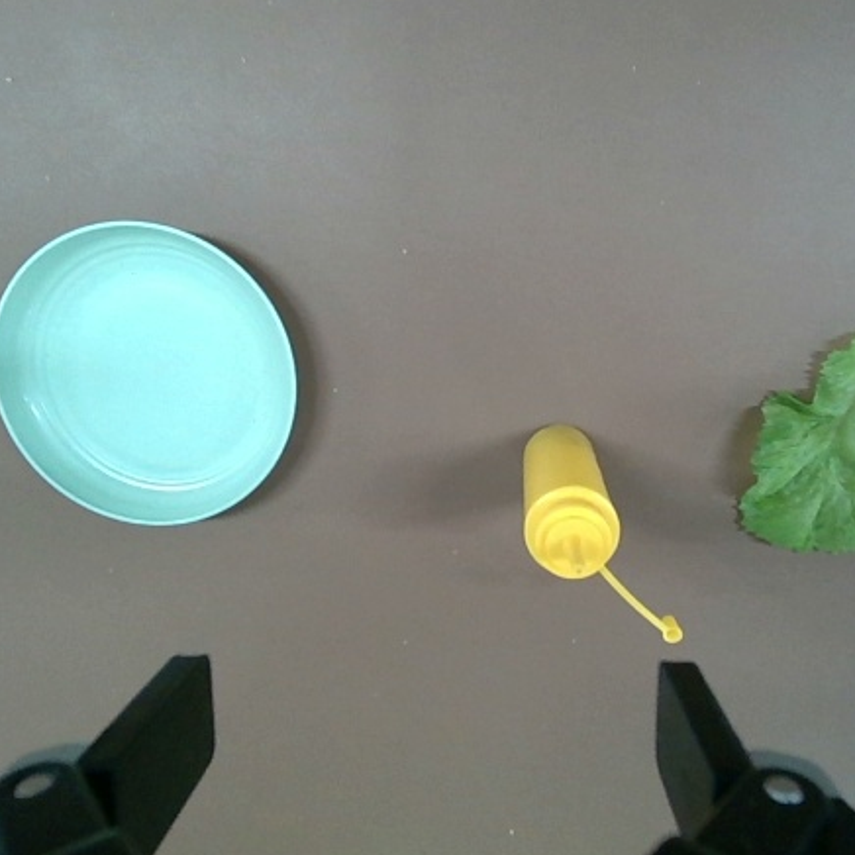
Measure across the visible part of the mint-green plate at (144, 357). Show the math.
Actual size ≈ 19.8 cm
Opposite edges: (143, 222), (143, 522)
Size in the image = 522 - 222 = 300 px
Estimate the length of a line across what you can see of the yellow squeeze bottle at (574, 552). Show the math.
Actual size ≈ 3.9 cm
Opposite edges: (546, 566), (618, 531)
Size in the image = sqrt((618 - 546)^2 + (566 - 531)^2) = 80 px
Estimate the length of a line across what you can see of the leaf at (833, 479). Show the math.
Actual size ≈ 13.7 cm
Opposite edges: (830, 549), (839, 352)
Size in the image = sqrt((839 - 830)^2 + (549 - 352)^2) = 197 px
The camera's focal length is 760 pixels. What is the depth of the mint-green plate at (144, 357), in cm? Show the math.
Distance from the camera = focal length * actual size / size in the image = 760 * 19.8 / 300 = 50.2 cm
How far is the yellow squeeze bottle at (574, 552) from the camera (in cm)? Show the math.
Distance from the camera = focal length * actual size / size in the image = 760 * 3.9 / 80 = 37.0 cm
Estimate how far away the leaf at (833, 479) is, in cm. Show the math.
Distance from the camera = focal length * actual size / size in the image = 760 * 13.7 / 197 = 52.9 cm
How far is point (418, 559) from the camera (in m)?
0.533
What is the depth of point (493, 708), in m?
0.559
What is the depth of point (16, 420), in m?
0.494
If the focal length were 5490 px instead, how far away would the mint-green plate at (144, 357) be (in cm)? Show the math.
Distance from the camera = focal length * actual size / size in the image = 5490 * 19.8 / 300 = 362.3 cm
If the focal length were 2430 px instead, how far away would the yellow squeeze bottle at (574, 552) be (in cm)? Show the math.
Distance from the camera = focal length * actual size / size in the image = 2430 * 3.9 / 80 = 118.5 cm
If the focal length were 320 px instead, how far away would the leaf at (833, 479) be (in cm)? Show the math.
Distance from the camera = focal length * actual size / size in the image = 320 * 13.7 / 197 = 22.3 cm
